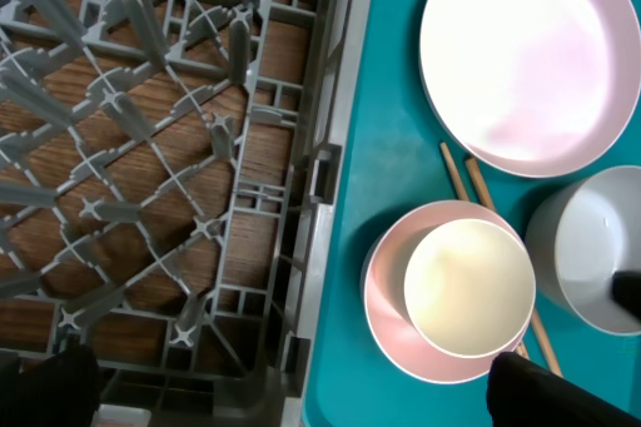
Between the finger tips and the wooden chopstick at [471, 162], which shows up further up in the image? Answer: the wooden chopstick at [471, 162]
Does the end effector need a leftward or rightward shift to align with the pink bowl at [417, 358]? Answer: right
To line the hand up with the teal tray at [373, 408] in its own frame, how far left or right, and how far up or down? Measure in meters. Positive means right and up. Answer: (+0.058, -0.186)
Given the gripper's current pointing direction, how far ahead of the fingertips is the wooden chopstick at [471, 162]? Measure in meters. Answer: 0.230
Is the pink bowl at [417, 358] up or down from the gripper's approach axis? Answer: down
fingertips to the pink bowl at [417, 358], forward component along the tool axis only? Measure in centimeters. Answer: 13.8
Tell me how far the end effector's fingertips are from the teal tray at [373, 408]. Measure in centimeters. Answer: 24.0
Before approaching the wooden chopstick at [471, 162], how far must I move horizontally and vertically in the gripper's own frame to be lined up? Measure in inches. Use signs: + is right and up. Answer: (+5.3, -0.9)
